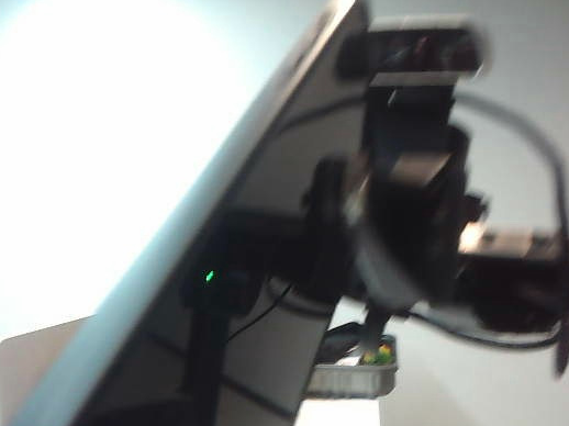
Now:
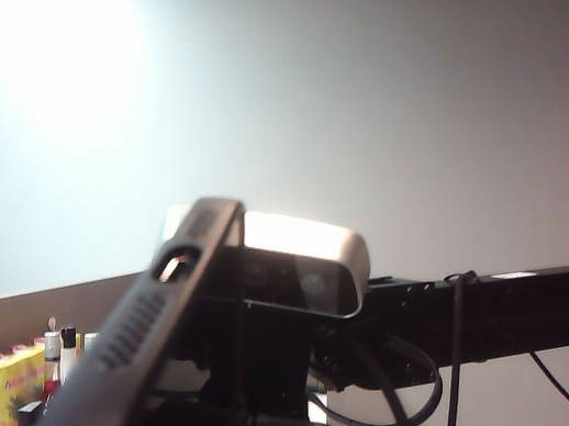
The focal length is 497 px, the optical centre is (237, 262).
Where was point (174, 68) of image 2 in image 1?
[203, 93]
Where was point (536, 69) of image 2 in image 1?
[565, 63]
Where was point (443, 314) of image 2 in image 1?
moved
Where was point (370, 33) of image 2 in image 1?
hidden
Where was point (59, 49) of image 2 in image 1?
[95, 85]
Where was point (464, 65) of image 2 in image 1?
[490, 65]
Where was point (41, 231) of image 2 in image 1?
[87, 257]
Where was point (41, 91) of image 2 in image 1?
[80, 126]
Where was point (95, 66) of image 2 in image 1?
[129, 98]
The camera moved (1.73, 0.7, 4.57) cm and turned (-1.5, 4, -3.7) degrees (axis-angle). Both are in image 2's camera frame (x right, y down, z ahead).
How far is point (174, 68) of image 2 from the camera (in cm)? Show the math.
In image 1: (203, 93)
Lens distortion: small
With the camera's turn undone = (203, 93) rotated by (1.5, -4, 3.7) degrees = (179, 74)
Parallax in y = 74 - 68 = 6 px, too small to triangulate
Depth ~ 187.1 cm
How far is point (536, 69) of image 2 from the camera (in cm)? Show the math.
In image 1: (565, 63)
Lens distortion: small
With the camera's turn undone = (565, 63) rotated by (1.5, -4, 3.7) degrees = (532, 77)
Parallax in y = 77 - 69 = 8 px, too small to triangulate
Depth ~ 161.5 cm
